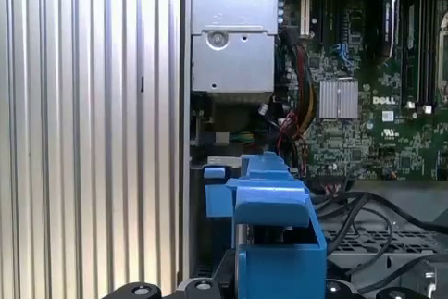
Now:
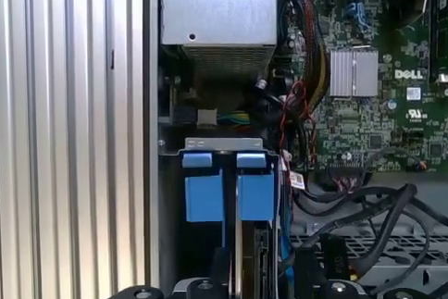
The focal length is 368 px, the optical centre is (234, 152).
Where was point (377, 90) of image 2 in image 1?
[357, 113]
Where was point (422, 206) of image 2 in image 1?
[395, 209]
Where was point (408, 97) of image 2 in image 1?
[383, 119]
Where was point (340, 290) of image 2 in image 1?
on the gripper
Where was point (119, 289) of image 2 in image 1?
[146, 272]
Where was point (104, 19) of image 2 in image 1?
[136, 52]
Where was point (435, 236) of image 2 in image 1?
[404, 232]
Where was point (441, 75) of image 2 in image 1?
[409, 102]
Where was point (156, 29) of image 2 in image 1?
[189, 78]
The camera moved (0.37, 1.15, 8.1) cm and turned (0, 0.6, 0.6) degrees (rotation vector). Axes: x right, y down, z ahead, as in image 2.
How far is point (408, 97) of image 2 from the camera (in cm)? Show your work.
In image 1: (383, 119)
Lens distortion: small
With the camera's turn undone = (383, 119) rotated by (0, -0.6, -0.6) degrees = (378, 118)
Shift in x = 378 - 408 = -30 px
Pixels from centre = 378 - 234 = 144 px
Depth = (focal length * move right - pixels from centre * move ahead) / shift = (368 * 0.37 - 144 * 8.1) / (-30) = (136.16 - 1166.4) / (-30) = -1030.24 / (-30) = 34.3 cm
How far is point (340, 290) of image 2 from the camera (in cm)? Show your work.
In image 1: it moves with the camera, so can't triangulate
Depth: about 11.0 cm
